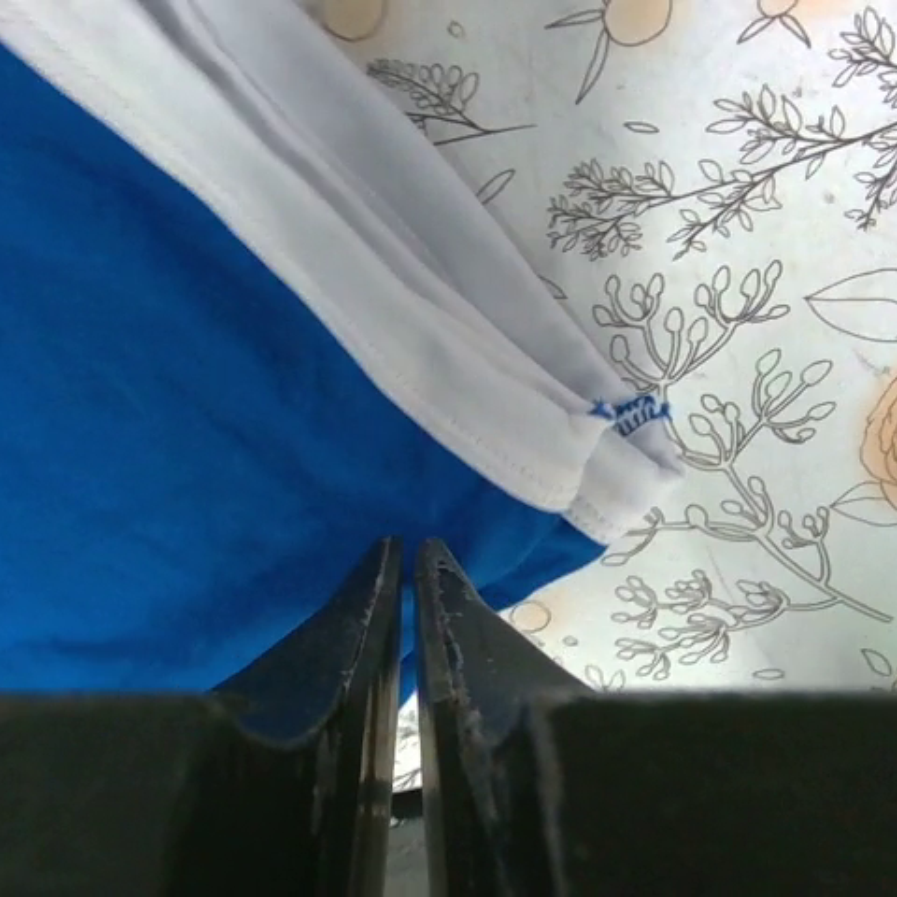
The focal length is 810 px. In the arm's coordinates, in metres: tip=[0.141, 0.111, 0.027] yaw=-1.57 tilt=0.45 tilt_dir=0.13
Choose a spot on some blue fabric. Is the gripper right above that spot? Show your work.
Blue fabric: pixel (21, 456)
Where the gripper would land: (413, 513)
Offset right in the picture ≈ -0.082 m
Offset up in the picture ≈ 0.010 m
Picture right, in the arm's axes = (cos(yaw), sin(yaw)) = (cos(-1.57), sin(-1.57)) = (0.001, -1.000)
Picture up, in the arm's axes = (-sin(yaw), cos(yaw)) = (1.000, 0.001)
Move = offset right × picture right + offset up × picture up = -0.082 × (0.001, -1.000) + 0.010 × (1.000, 0.001) = (0.010, 0.082) m
Target = tip + move = (0.141, 0.111) + (0.010, 0.082) = (0.151, 0.193) m
Length of the move = √(0.010² + 0.082²) = 0.083 m
Lined up (within 0.02 m)? 0.083 ≥ 0.02, so no
